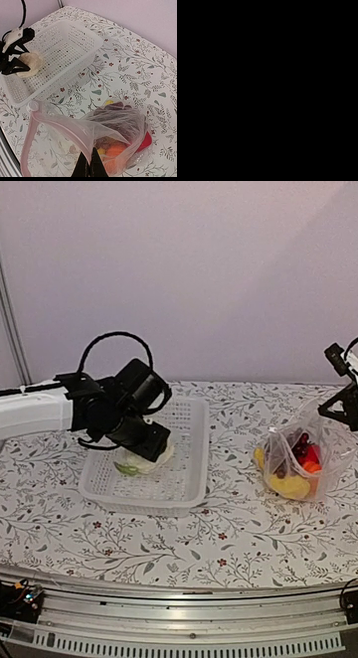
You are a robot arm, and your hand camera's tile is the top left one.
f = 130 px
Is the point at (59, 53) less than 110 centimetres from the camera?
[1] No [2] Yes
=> [2] Yes
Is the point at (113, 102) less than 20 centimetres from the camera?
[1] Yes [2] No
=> [2] No
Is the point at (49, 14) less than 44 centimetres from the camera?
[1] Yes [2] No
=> [2] No
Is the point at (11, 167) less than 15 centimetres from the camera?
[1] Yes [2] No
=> [2] No
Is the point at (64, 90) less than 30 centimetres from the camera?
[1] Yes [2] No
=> [2] No
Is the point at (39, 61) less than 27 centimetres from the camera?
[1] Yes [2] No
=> [2] No
